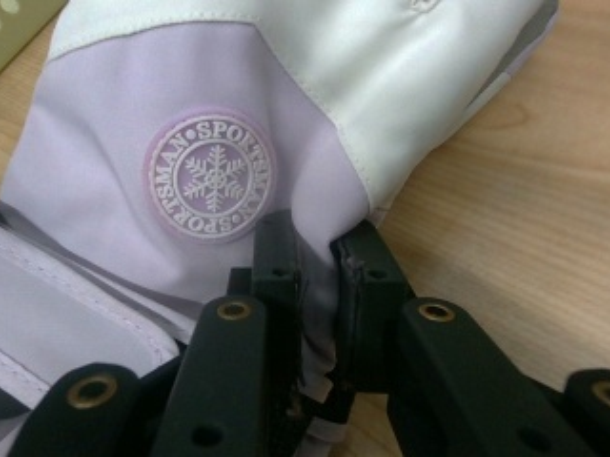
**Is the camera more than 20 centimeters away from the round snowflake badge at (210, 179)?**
no

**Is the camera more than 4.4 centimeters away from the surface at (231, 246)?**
yes

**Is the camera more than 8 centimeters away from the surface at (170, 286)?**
yes

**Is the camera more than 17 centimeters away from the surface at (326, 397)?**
no

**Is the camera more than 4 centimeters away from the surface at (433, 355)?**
yes

